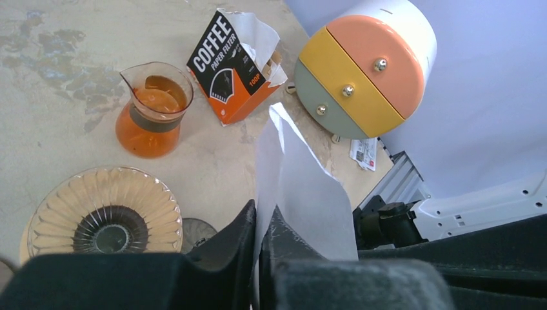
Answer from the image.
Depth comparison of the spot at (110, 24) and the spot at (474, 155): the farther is the spot at (474, 155).
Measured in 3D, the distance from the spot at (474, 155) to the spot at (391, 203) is 0.29 m.
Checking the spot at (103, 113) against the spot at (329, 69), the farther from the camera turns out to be the spot at (329, 69).
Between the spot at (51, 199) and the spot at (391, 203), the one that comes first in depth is the spot at (51, 199).
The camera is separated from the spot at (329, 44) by 0.49 m.
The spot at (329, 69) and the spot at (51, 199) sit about 0.45 m from each other.
